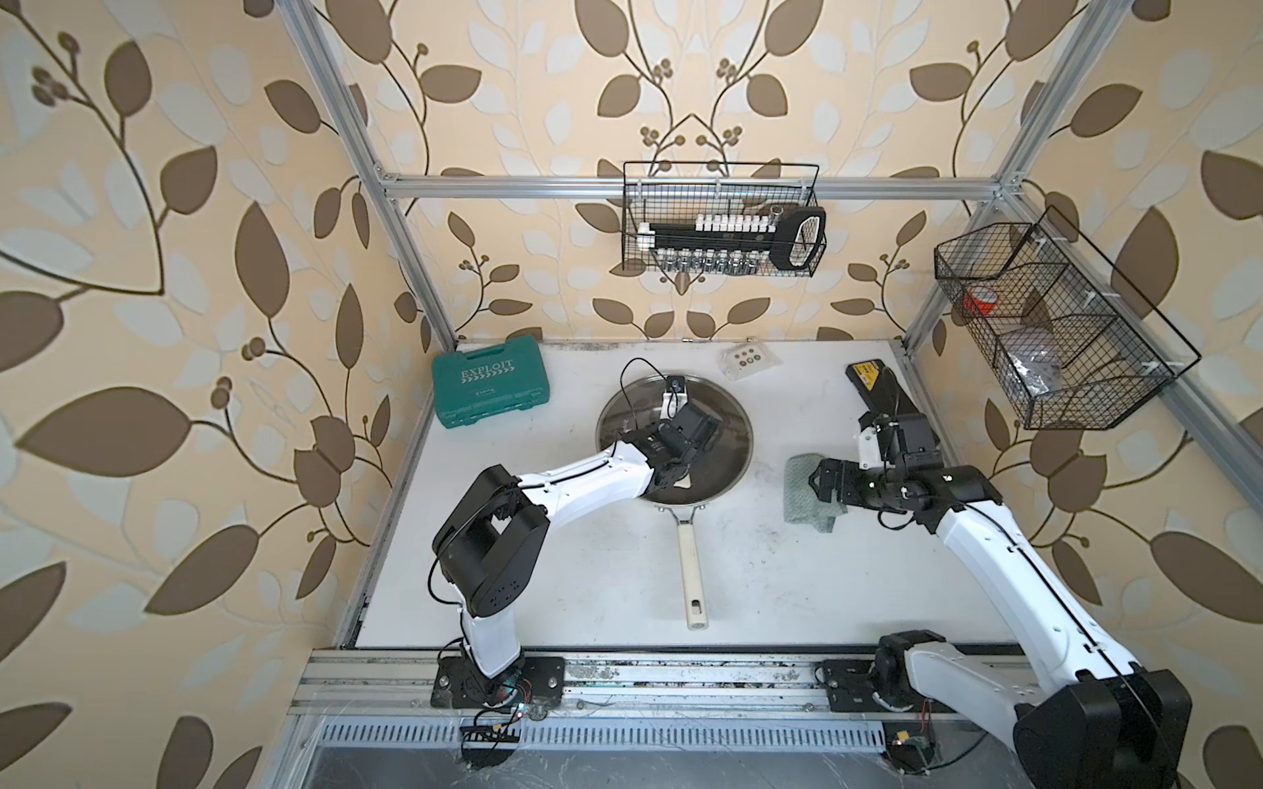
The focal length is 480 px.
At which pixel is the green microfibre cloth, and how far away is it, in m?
(802, 503), 0.928 m
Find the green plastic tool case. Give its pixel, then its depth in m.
(477, 382), 1.085 m
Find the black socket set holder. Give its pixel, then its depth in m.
(792, 237), 0.850 m
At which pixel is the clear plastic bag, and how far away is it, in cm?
(1039, 368), 73.9 cm
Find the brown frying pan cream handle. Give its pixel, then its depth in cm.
(698, 619), 70.2 cm
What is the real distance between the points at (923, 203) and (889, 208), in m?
0.07
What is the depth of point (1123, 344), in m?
0.67
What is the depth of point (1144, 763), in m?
0.40
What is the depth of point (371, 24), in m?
0.76
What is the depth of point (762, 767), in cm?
68.9
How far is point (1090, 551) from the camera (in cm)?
76.9
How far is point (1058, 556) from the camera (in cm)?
82.9
